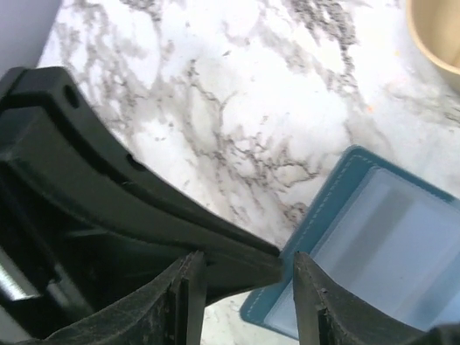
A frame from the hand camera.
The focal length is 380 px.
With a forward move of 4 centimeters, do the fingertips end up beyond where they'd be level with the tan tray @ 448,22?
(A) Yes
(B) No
B
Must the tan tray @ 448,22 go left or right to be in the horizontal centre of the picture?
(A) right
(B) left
B
